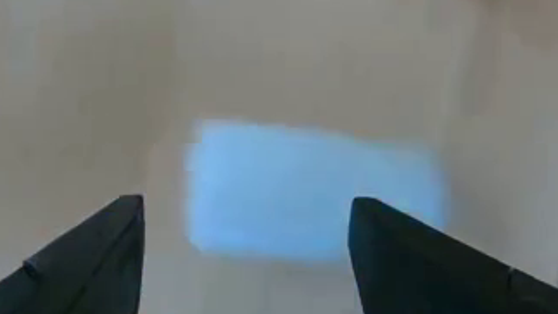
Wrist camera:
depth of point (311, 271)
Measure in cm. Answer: 18.2
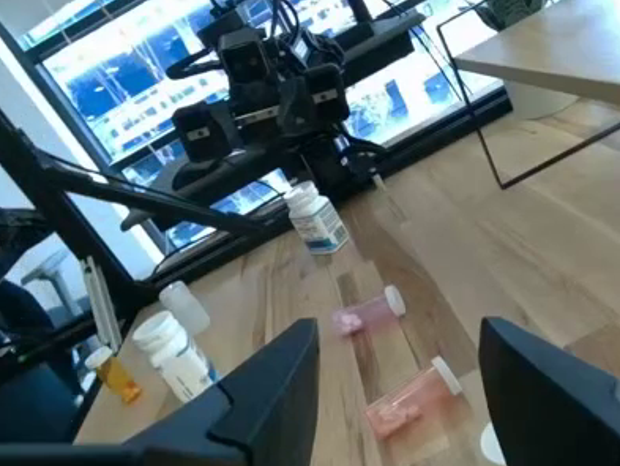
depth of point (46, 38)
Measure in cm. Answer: 248.7
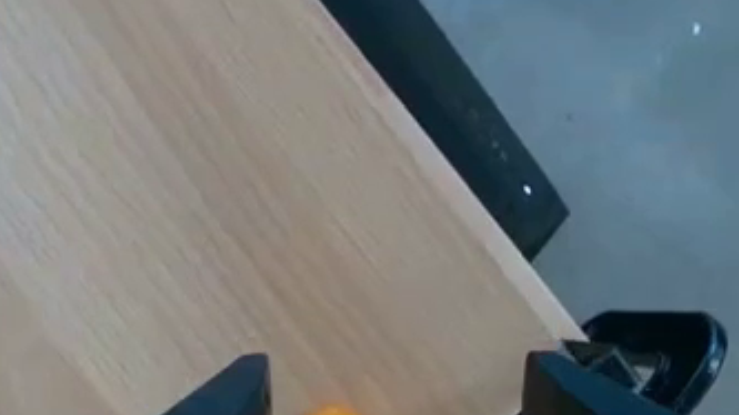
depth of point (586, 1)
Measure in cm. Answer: 129.7
